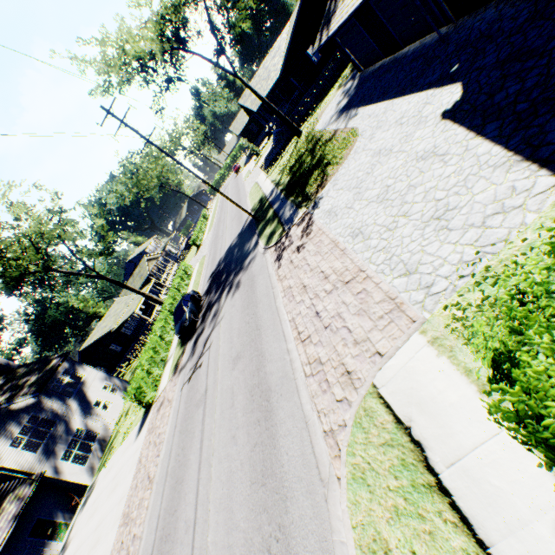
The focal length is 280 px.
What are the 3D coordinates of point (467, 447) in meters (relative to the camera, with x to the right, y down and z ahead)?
(2.67, 2.38, 3.89)

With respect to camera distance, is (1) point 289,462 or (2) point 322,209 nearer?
(1) point 289,462

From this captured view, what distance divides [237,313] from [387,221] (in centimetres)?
913

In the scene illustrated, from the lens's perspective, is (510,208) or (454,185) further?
(454,185)

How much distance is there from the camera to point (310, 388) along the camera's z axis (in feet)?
23.6

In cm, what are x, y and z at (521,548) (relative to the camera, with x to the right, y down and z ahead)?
(269, 298, 305)

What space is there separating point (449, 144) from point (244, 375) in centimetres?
1004

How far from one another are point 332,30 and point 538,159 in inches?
647

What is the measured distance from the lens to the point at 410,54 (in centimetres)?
1417

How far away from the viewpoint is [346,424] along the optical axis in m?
5.74

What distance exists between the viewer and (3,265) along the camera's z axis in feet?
83.7

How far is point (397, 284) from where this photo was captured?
22.0 ft

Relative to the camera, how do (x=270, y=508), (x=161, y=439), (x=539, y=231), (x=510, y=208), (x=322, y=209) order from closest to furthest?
(x=539, y=231), (x=510, y=208), (x=270, y=508), (x=322, y=209), (x=161, y=439)

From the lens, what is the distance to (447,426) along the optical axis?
4.23 m

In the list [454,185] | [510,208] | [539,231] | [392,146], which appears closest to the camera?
[539,231]

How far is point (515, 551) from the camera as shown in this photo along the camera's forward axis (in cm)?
308

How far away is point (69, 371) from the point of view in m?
28.3

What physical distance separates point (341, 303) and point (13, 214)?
94.6 ft

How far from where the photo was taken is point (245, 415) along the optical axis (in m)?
8.96

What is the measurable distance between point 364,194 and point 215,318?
457 inches

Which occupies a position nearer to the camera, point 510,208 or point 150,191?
point 510,208

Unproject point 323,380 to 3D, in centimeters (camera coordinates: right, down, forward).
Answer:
(114, 257, 695)

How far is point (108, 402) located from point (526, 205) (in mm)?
33170
